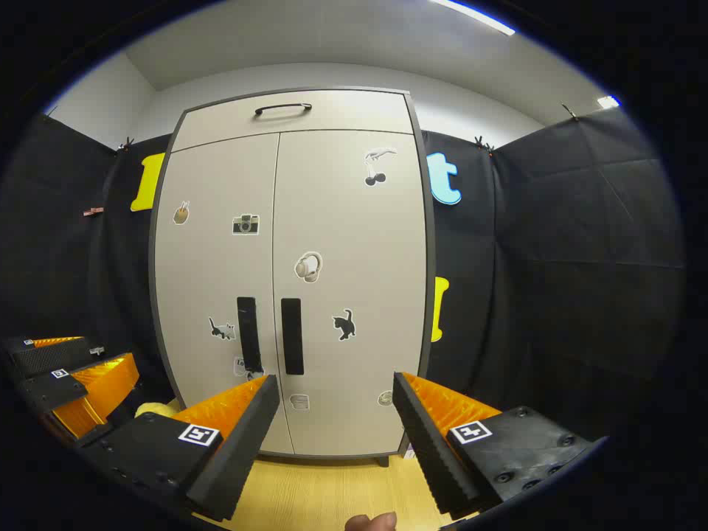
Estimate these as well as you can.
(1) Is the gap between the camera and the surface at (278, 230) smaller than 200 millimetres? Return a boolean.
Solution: false
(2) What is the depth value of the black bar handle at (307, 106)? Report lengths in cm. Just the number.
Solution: 35.0
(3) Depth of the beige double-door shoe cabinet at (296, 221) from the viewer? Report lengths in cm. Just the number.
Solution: 35.8
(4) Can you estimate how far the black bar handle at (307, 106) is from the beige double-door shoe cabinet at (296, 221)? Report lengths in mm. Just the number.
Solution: 268
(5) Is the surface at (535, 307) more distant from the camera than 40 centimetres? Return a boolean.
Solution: true
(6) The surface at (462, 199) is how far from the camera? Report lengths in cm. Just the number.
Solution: 107.7
